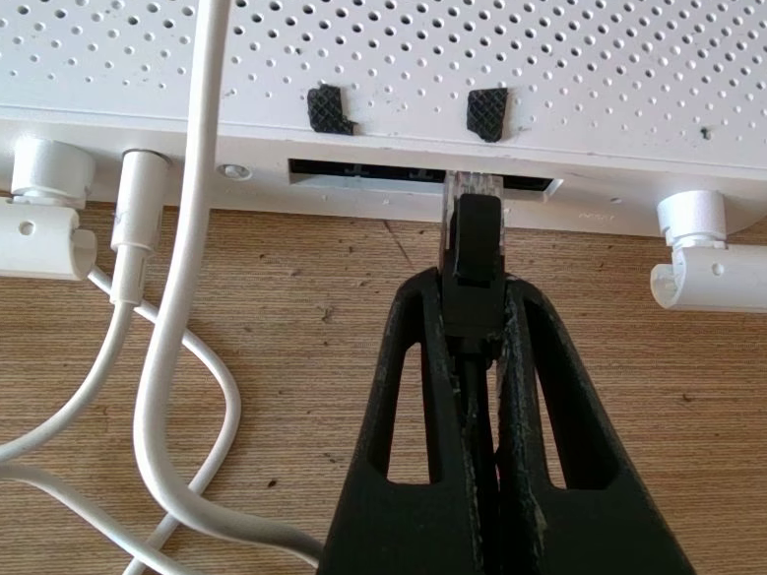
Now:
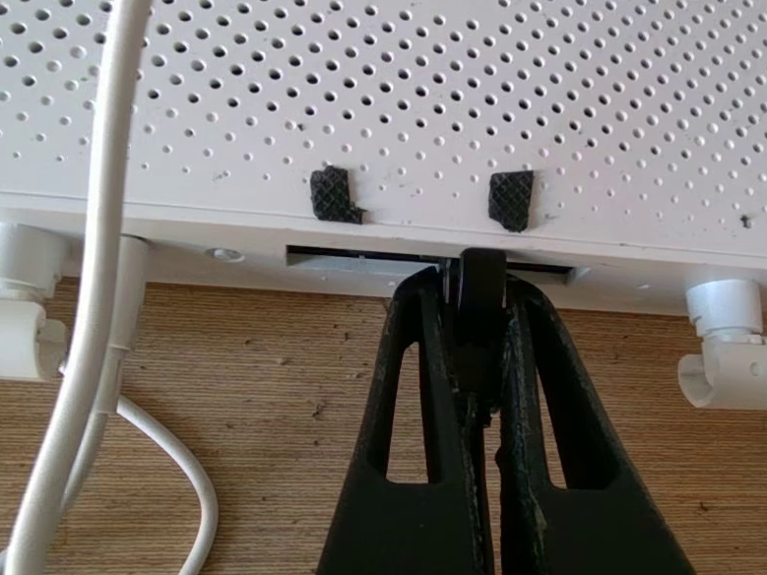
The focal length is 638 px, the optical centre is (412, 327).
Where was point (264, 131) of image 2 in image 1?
[266, 55]
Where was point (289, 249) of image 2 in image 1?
[291, 164]
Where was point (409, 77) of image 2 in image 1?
[394, 7]
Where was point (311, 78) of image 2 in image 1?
[307, 8]
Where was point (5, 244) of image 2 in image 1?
[44, 157]
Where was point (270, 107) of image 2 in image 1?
[271, 34]
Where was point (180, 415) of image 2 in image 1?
[202, 321]
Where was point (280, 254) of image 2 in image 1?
[283, 170]
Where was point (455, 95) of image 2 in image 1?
[436, 23]
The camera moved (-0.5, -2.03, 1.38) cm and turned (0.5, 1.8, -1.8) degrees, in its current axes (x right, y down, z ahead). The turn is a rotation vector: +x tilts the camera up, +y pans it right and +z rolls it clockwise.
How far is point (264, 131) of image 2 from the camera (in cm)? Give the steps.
Same point in image 1: (266, 55)
Lens distortion: small
Corrected for the turn = (266, 55) rotated by (-0.5, -1.8, 1.8) degrees = (254, 55)
Parallax in y = 55 - 131 = -76 px
Pixels from centre = 55 - 327 = -272 px
Depth = (focal length * move down - pixels from centre * move ahead) / parallax = (638 * (-2.03) - (-272) * 1.38) / (-76) = (-1295.14 - (-375.36)) / (-76) = -919.78 / (-76) = 12.1 cm
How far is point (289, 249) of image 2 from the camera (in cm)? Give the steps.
Same point in image 1: (291, 164)
Lens distortion: small
Corrected for the turn = (291, 164) rotated by (-0.5, -1.8, 1.8) degrees = (276, 165)
Parallax in y = 165 - 249 = -84 px
Pixels from centre = 165 - 327 = -162 px
Depth = (focal length * move down - pixels from centre * move ahead) / parallax = (638 * (-2.03) - (-162) * 1.38) / (-84) = (-1295.14 - (-223.56)) / (-84) = -1071.58 / (-84) = 12.8 cm
